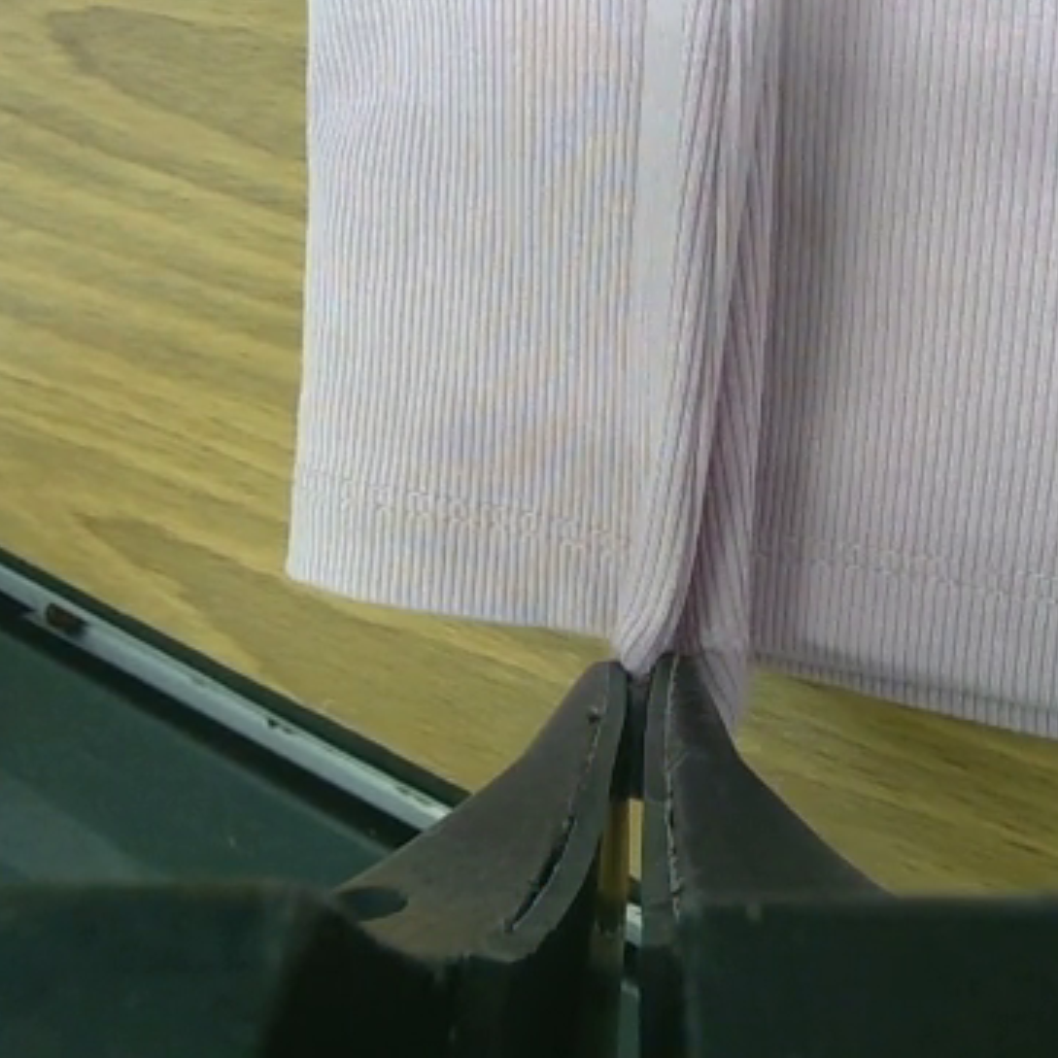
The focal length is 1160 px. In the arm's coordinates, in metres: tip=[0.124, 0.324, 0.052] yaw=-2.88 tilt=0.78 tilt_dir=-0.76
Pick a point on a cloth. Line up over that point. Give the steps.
Cloth: pixel (1001, 278)
Going straight down, the gripper lands at: (727, 637)
Offset right in the image ≈ 0.037 m
Offset up in the image ≈ 0.051 m
Image right, in the arm's axes = (cos(yaw), sin(yaw)) = (cos(-2.88), sin(-2.88)) = (-0.966, -0.259)
Image up, in the arm's axes = (-sin(yaw), cos(yaw)) = (0.259, -0.966)
Move = offset right · image right + offset up · image up = 0.037 · (-0.966, -0.259) + 0.051 · (0.259, -0.966) = (-0.023, -0.059) m
Goal = tip + move = (0.124, 0.324) + (-0.023, -0.059) = (0.101, 0.265) m
Distance to move = √((-0.023)² + (-0.059)²) = 0.063 m
Lined up before the move (within 0.02 m)? 0.063 ≥ 0.02, so no
